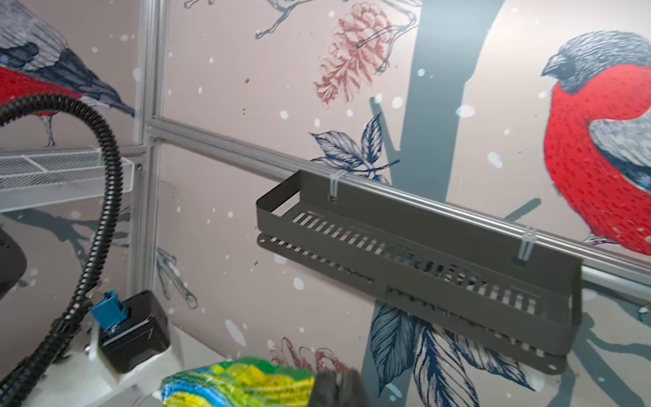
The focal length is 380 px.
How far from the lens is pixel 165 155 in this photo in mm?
840

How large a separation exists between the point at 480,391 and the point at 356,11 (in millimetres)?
580

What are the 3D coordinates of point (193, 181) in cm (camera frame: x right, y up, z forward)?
(-27.6, 4.6, 81.4)

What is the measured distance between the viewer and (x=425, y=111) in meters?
0.56

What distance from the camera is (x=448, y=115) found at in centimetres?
54.7

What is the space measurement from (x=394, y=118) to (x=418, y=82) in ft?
0.20

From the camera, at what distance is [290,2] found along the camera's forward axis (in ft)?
2.09

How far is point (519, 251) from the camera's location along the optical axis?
477 millimetres

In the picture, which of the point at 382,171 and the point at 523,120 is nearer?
the point at 523,120

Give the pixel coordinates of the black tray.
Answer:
(420, 259)

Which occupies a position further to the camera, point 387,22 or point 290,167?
point 290,167

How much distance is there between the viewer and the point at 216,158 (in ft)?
2.54

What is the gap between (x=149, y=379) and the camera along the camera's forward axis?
23.7cm

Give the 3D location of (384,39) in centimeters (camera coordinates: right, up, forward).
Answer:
(9.3, 23.8, 57.3)

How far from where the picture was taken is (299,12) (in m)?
0.63

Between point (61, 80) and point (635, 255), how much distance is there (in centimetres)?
90.4

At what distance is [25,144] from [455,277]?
715 mm

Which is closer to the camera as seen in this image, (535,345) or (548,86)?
(535,345)
